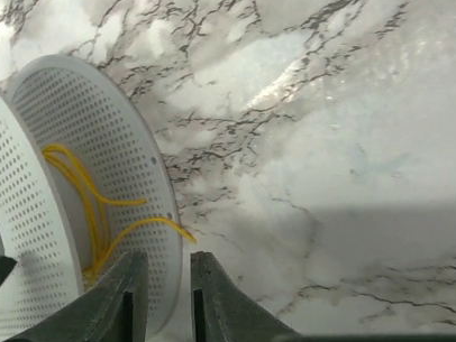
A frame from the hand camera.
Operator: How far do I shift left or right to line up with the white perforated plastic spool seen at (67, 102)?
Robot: 2.6 in left
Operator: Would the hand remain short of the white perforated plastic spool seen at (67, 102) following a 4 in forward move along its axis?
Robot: yes
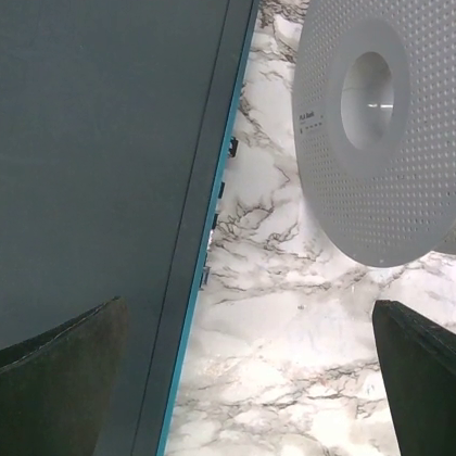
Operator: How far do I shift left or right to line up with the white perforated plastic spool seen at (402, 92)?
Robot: 2.9 in right
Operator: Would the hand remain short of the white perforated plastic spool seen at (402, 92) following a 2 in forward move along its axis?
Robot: yes
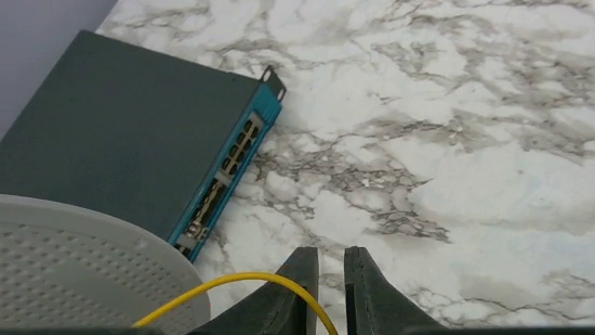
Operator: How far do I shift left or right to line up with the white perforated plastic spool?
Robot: 3.4 in left
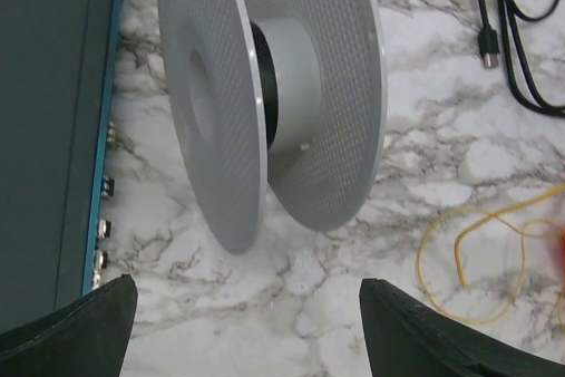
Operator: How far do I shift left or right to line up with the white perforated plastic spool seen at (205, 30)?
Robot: 1.0 in left
